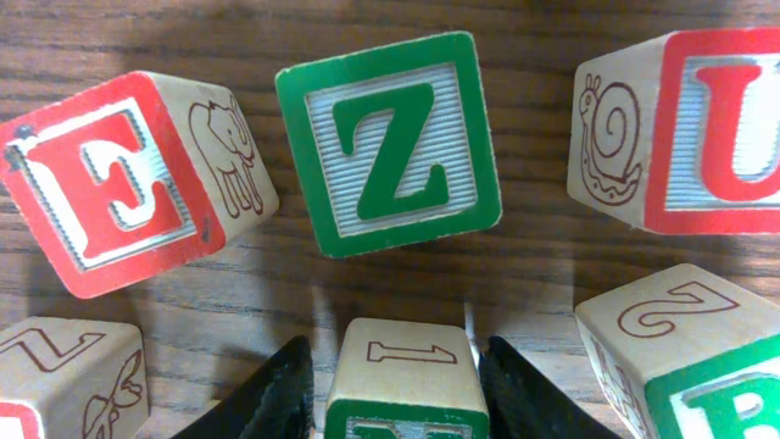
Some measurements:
Can I get the width of the block at pixel 385,115? Use meters. A rough figure will do.
Answer: Approx. 0.03 meters
depth of the red-framed cube at pixel 675,156
Use meters. A rough figure will do.
Answer: Approx. 0.06 meters
How long would a straight line from the block at pixel 385,115 to the red-framed cube at pixel 675,156 be? Use meters. A rough figure will do.
Answer: Approx. 0.04 meters
depth from camera for the block at pixel 385,115
Use meters. A rough figure will do.
Answer: Approx. 0.06 meters
